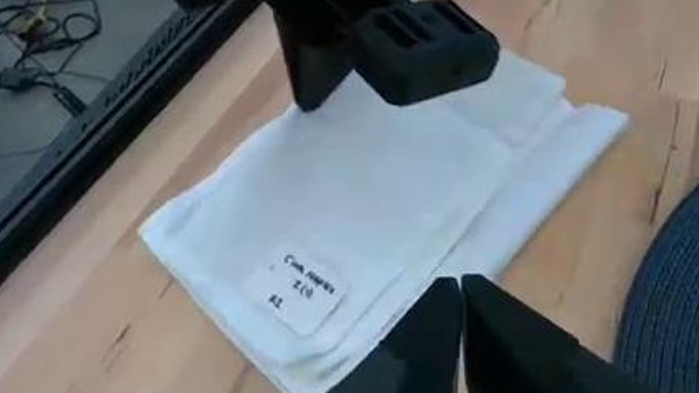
Tell me if the napkin @ column 375, row 222 is nearer to the camera than 700 mm.
yes
Estimate depth: pixel column 636, row 107.
approx. 308 mm
I want to know how far pixel column 666, row 343 is from the camera.
approx. 224 mm
Is pixel column 287, row 147 or pixel column 92, row 52 the nearer one?
pixel column 287, row 147
Depth reading at pixel column 614, row 72?
approx. 329 mm
